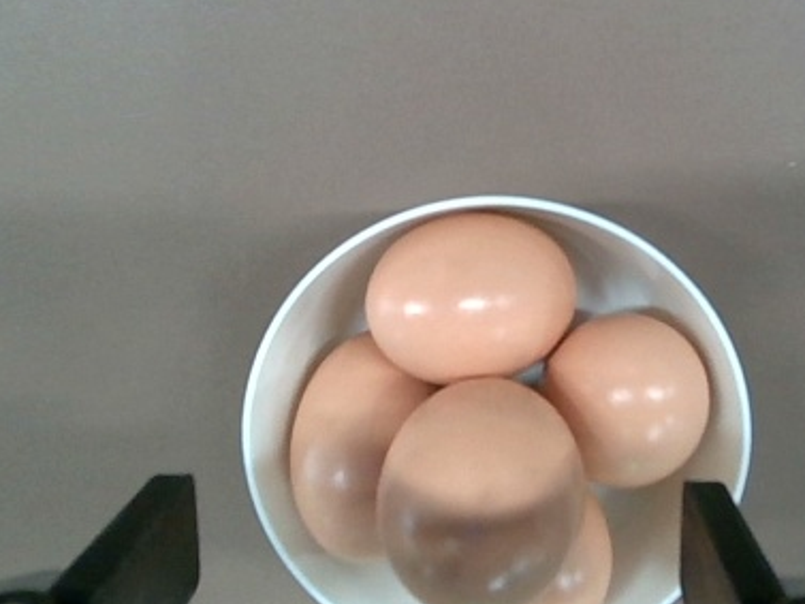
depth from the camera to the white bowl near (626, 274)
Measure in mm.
212 millimetres

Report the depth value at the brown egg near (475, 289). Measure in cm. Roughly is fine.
19 centimetres

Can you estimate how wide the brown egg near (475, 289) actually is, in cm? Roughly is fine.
5 centimetres

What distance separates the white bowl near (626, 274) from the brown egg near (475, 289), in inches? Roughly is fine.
2 inches

